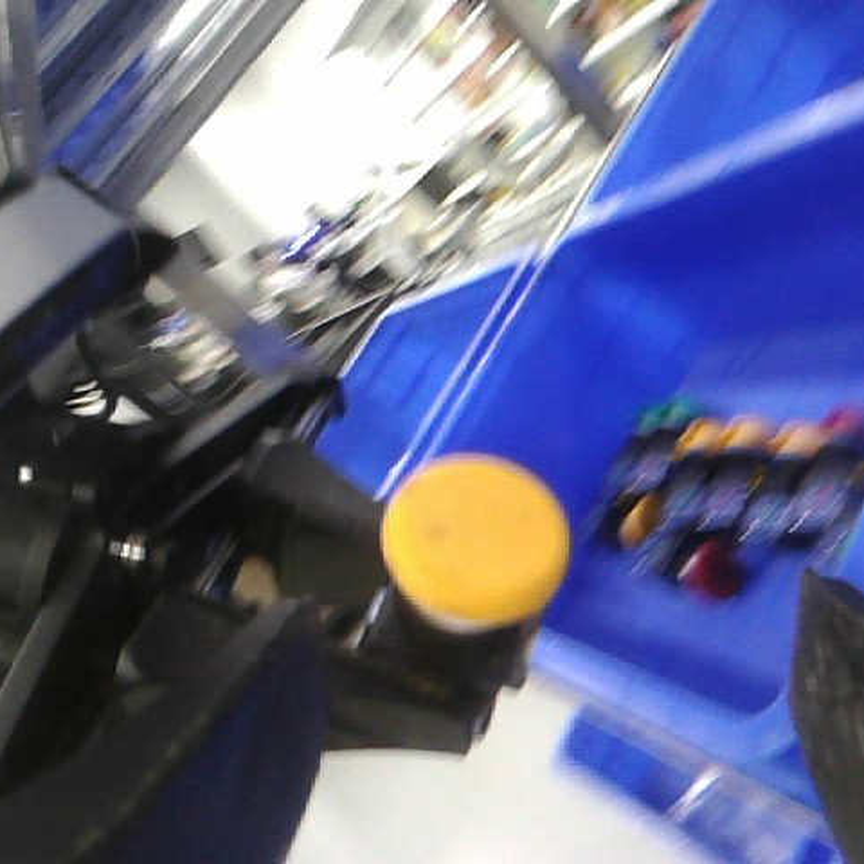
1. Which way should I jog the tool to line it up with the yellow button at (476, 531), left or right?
Left
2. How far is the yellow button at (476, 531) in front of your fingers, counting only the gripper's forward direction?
5.6 centimetres
